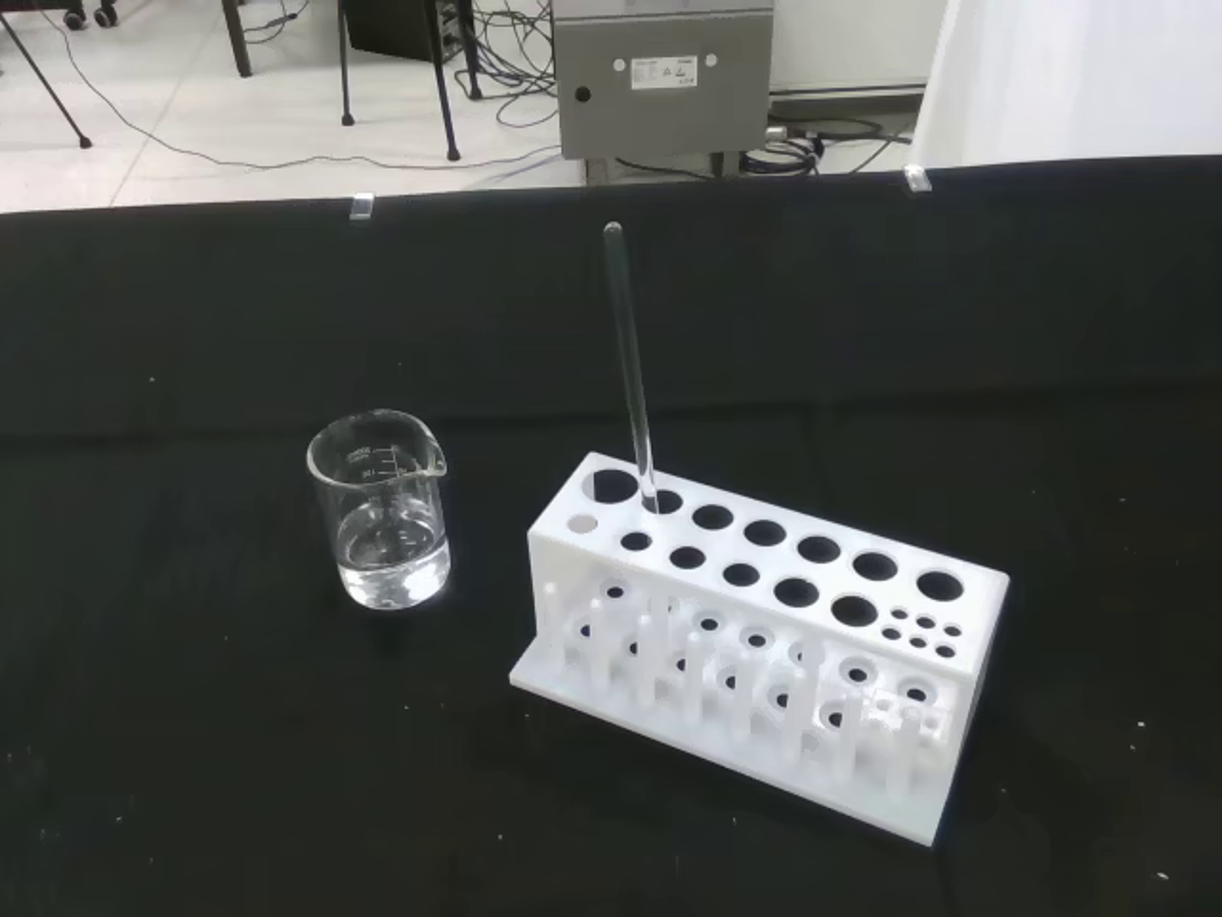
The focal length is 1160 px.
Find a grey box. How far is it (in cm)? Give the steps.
Pixel: (715, 115)
Edge pixels: (557, 83), (767, 84)
Span in the image = sqrt((767 - 557)^2 + (84 - 83)^2) = 210 px
True span: about 43.6 cm
Depth = focal length * true span / span in the image = 1160 * 43.6 / 210 = 240.8 cm
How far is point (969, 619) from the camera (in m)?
0.541
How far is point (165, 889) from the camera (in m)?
0.542
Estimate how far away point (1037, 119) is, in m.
1.506
